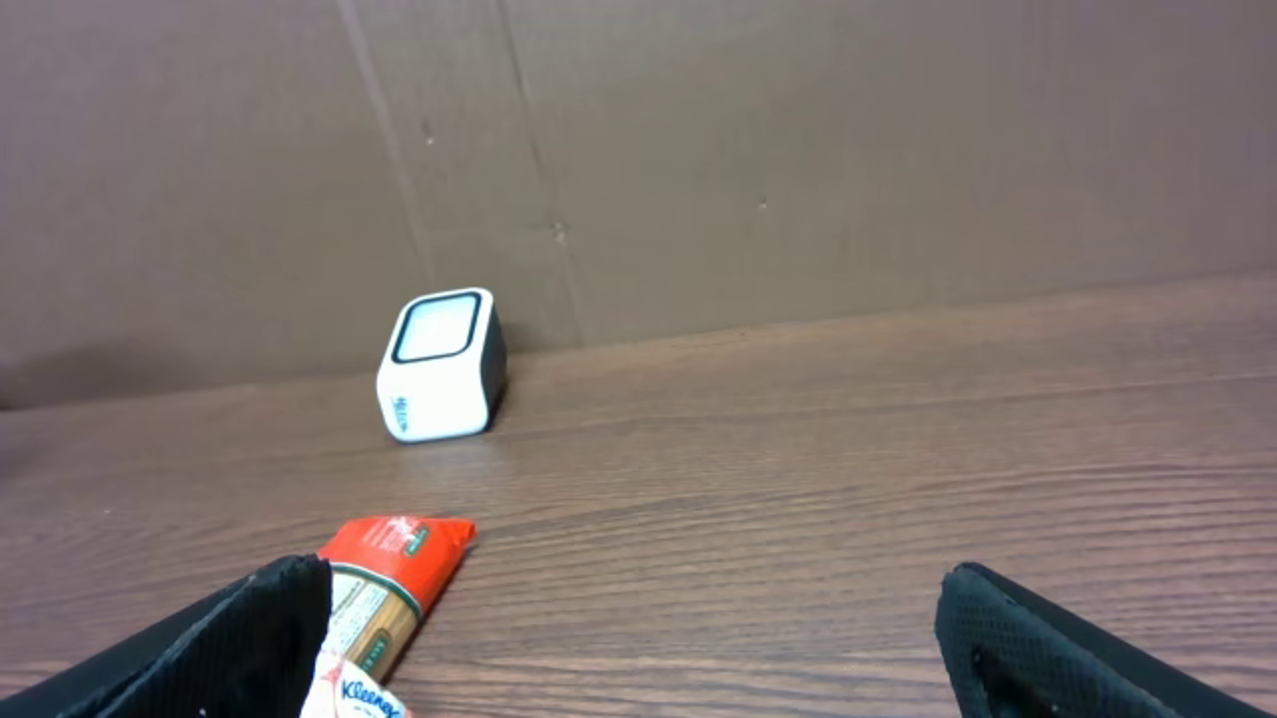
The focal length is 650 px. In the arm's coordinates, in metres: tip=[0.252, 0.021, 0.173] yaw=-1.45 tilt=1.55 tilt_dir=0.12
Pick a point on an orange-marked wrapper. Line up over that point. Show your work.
Orange-marked wrapper: at (392, 555)
Spot straight below the gripper: below the image
Error right in the image ≈ -0.165 m
Error up in the image ≈ 0.201 m
Image right, in the arm's axes = (cos(yaw), sin(yaw)) = (cos(-1.45), sin(-1.45)) = (0.121, -0.993)
Image up, in the arm's axes = (-sin(yaw), cos(yaw)) = (0.993, 0.121)
Move = error right * image right + error up * image up = -0.165 * (0.121, -0.993) + 0.201 * (0.993, 0.121) = (0.180, 0.188) m
Target = tip + move = (0.252, 0.021) + (0.180, 0.188) = (0.432, 0.209) m
Distance to move = sqrt(0.180^2 + 0.188^2) = 0.260 m
Lined up before the move (within 0.02 m)? 0.260 >= 0.02, so no
